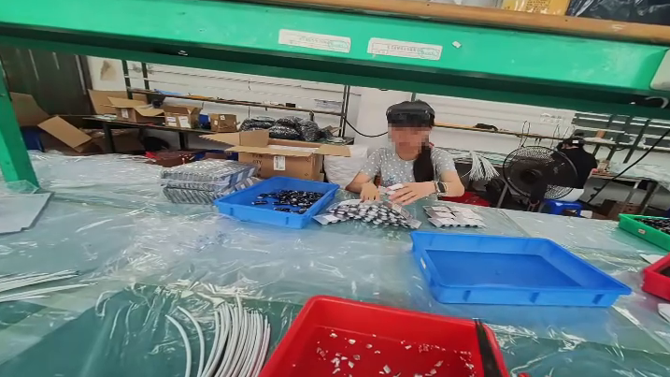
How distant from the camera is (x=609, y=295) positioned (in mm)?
455

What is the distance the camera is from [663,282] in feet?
1.70

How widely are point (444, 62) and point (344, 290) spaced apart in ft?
1.53

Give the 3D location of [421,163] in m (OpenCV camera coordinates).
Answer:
(0.371, -0.138, 1.191)

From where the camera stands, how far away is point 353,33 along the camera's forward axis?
305mm

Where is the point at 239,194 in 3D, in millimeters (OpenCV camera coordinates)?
(-282, 26, 939)

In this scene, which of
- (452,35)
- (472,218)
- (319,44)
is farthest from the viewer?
(472,218)

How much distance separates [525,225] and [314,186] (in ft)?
2.44

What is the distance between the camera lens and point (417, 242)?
2.118ft

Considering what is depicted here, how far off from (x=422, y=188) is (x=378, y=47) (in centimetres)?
56.3

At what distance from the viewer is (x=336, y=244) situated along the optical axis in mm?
686

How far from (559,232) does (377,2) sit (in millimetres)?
994

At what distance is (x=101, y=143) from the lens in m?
3.53

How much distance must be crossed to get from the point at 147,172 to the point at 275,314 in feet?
3.19

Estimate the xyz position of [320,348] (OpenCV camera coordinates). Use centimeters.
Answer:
(-1.6, 27.4, 37.3)

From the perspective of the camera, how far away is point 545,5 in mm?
268

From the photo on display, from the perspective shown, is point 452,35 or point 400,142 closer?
point 452,35

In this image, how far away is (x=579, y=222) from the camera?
0.99m

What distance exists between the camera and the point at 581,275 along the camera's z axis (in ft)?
1.83

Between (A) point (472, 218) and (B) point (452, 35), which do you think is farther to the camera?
(A) point (472, 218)

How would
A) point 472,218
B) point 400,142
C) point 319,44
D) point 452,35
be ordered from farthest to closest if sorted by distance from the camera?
point 400,142 > point 472,218 > point 319,44 > point 452,35

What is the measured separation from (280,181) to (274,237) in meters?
0.41
